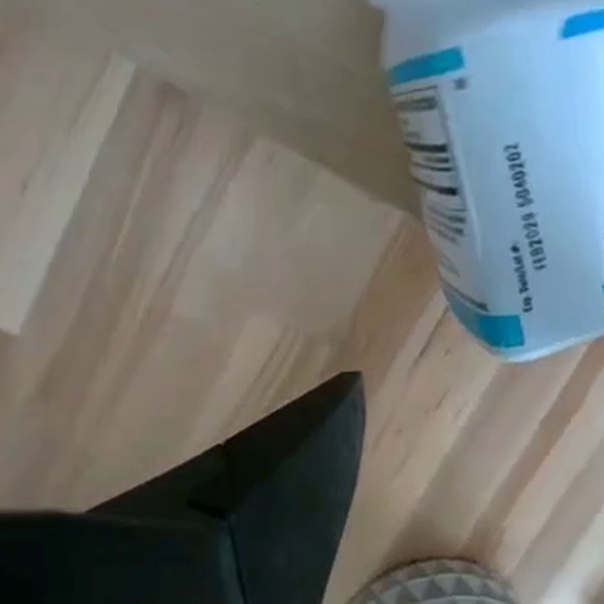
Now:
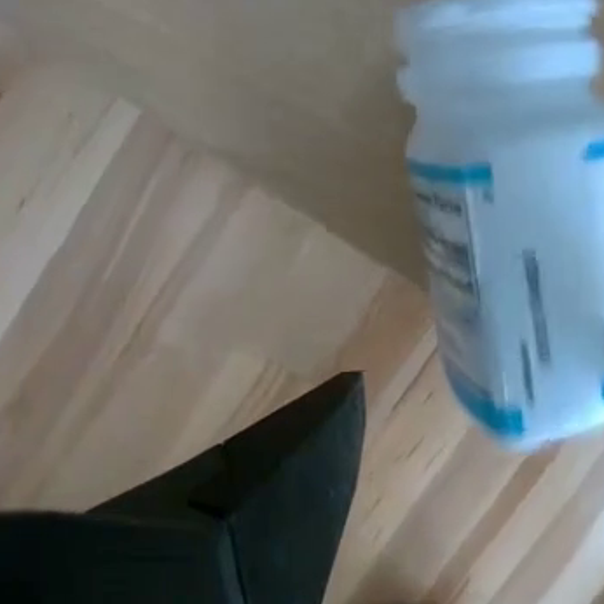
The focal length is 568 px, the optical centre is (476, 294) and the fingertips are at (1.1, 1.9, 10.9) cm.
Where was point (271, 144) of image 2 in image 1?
[262, 81]
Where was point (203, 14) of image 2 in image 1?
out of view
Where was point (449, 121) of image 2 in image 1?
[416, 13]
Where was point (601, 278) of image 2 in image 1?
[593, 169]
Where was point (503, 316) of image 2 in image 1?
[492, 219]
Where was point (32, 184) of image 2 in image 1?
[32, 166]
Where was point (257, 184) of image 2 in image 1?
[257, 133]
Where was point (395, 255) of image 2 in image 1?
[400, 192]
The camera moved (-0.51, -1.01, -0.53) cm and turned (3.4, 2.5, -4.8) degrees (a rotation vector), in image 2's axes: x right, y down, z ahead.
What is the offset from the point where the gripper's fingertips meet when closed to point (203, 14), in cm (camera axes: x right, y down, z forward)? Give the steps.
Match in image 1: out of view, so can't triangulate
Depth ≈ 11.7 cm
Right of the camera = (x - centre x) · depth / focal length = (203 - 476) · 11.7 / 568 = -5.6 cm
Down from the camera = (y - centre y) · depth / focal length = (14 - 294) · 11.7 / 568 = -5.8 cm
From the fingertips = (right, down, depth) - fingertips = (-5.6, -5.8, 11.7) - (1.1, 1.9, 10.9) = (-6.7, -7.7, 0.8) cm
Would closing now pinch that exact spot? no
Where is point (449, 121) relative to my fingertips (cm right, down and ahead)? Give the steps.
Match in image 1: (416, 13)
Lens distortion: small
Corrected for the turn = (416, 13) rotated by (-3.4, -2.5, 4.8) degrees = (415, 48)
Disparity in y = 48 - 121 = -73 px
Pixels from centre = 48 - 294 = -246 px
Depth = (focal length · move down - pixels from centre · move ahead) / disparity = (568 · (-1.01) - (-246) · (-0.53)) / (-73) = (-573.68 - 130.38) / (-73) = -704.06 / (-73) = 9.6 cm
Right of the camera = (x - centre x) · depth / focal length = (449 - 476) · 9.6 / 568 = -0.5 cm
Down from the camera = (y - centre y) · depth / focal length = (121 - 294) · 9.6 / 568 = -2.9 cm
From the fingertips = (right, down, depth) - fingertips = (-0.5, -2.9, 9.6) - (1.1, 1.9, 10.9) = (-1.6, -4.8, -1.3) cm
Would closing now pinch that exact spot? no
